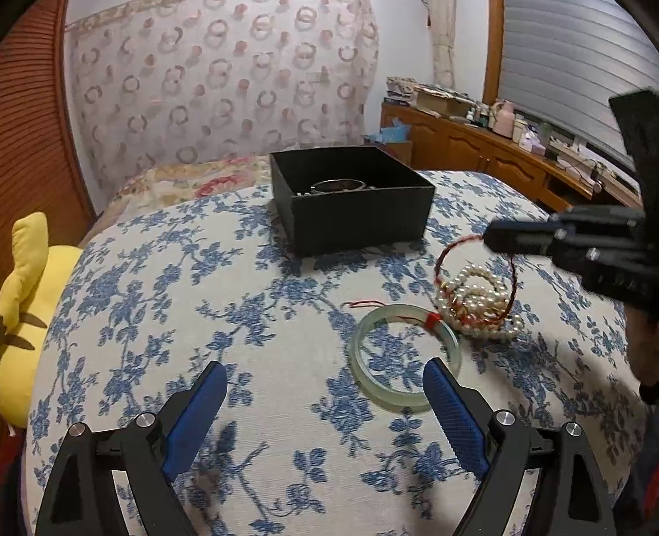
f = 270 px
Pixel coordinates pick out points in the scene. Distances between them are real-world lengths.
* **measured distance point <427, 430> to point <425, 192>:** 0.181 meters.
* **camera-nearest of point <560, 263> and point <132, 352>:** Point <560, 263>.
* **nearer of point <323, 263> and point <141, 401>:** Point <141, 401>.
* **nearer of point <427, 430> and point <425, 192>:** Point <427, 430>.
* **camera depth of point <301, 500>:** 0.092 meters.
